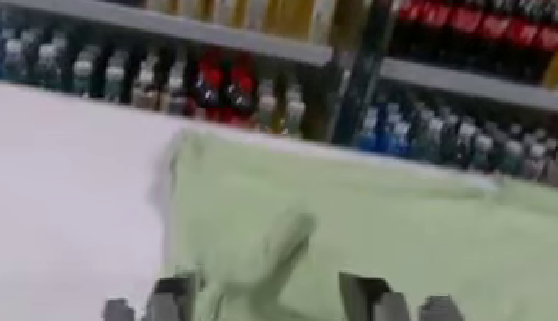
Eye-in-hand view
distance camera to the surface at x=362, y=76: 117 cm.
depth to the shirt near x=450, y=272: 41 cm.
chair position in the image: Not in this picture.
